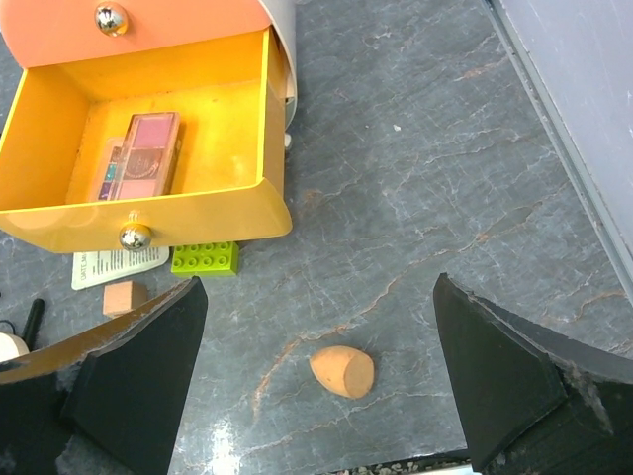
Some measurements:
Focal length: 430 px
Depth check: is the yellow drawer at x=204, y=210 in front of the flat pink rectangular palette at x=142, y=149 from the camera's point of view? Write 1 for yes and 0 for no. 1
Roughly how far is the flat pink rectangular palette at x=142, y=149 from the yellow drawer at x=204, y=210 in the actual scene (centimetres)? 12
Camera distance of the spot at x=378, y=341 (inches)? 15
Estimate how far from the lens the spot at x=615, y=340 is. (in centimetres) 35
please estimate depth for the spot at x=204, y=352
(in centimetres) 41
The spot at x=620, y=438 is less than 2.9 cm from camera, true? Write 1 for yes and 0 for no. 0
